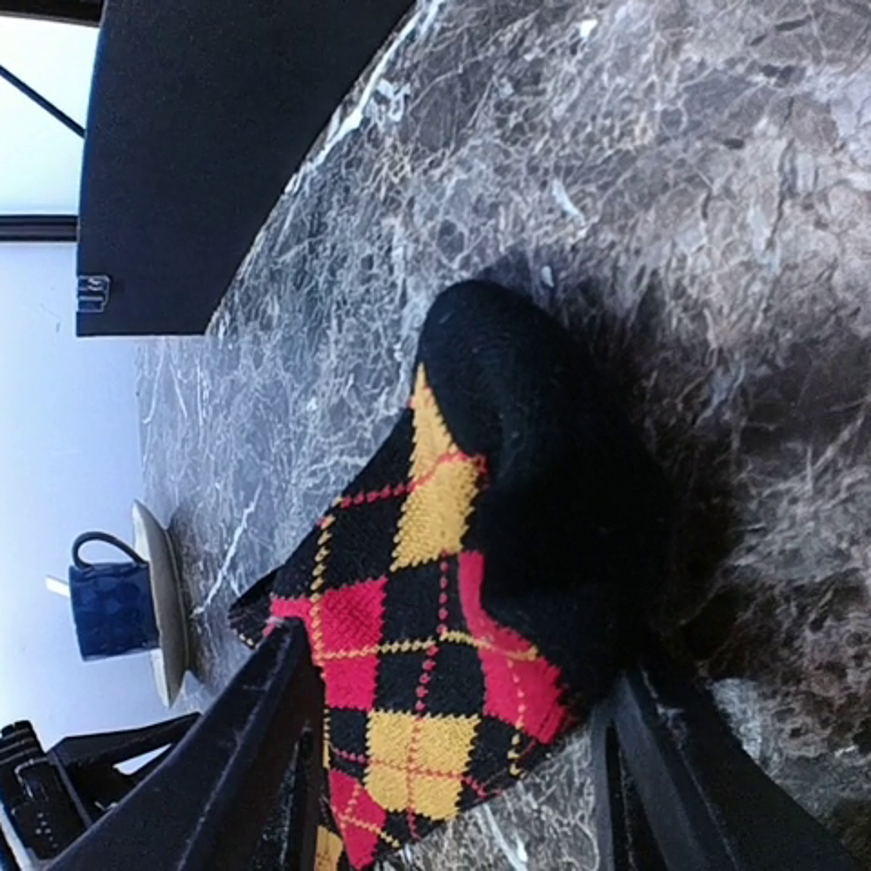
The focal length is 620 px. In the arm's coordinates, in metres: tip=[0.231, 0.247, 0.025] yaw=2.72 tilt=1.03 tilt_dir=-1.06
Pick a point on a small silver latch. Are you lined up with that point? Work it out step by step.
Small silver latch: at (93, 285)
Going straight down, the gripper lands at: (518, 641)
Gap right in the image ~ -0.236 m
Gap up in the image ~ 0.088 m
Image right, in the arm's axes = (cos(yaw), sin(yaw)) = (cos(2.72), sin(2.72)) = (-0.912, 0.409)
Image up, in the arm's axes = (-sin(yaw), cos(yaw)) = (-0.409, -0.912)
Move = gap right * image right + gap up * image up = -0.236 * (-0.912, 0.409) + 0.088 * (-0.409, -0.912) = (0.179, -0.177) m
Goal = tip + move = (0.231, 0.247) + (0.179, -0.177) = (0.410, 0.070) m
Length of the move = sqrt(0.179**2 + (-0.177)**2) = 0.252 m
Lined up (within 0.02 m)? 0.252 >= 0.02, so no
